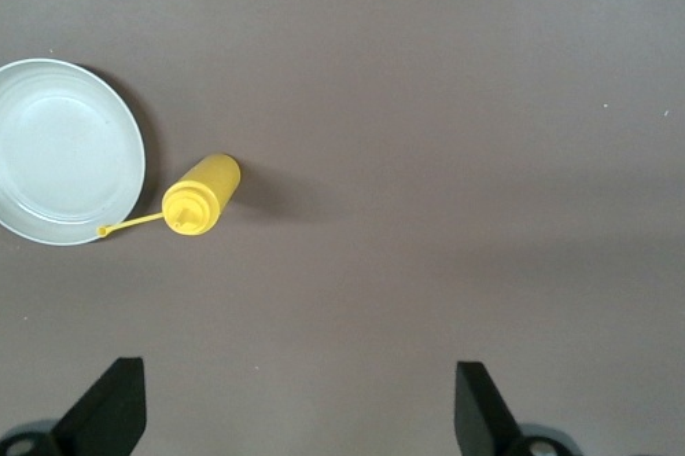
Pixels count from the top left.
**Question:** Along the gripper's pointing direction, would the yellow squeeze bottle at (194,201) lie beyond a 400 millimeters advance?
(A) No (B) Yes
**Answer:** A

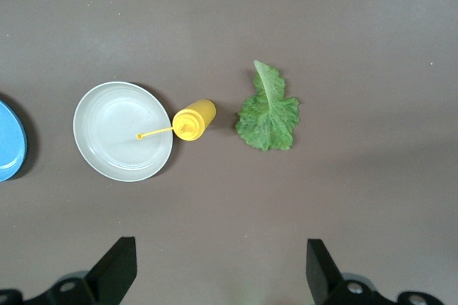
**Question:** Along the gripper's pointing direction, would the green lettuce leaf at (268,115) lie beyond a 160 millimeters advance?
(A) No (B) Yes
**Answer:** B

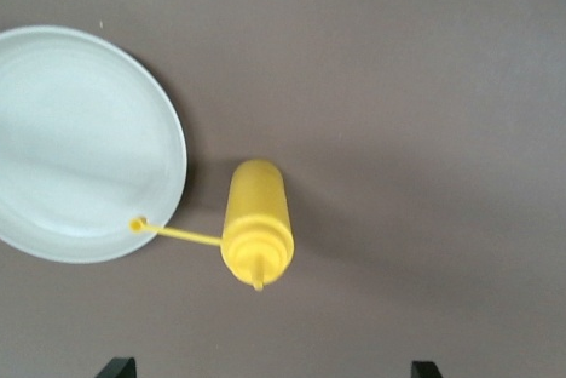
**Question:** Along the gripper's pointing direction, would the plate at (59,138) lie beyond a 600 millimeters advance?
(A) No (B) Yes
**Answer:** A

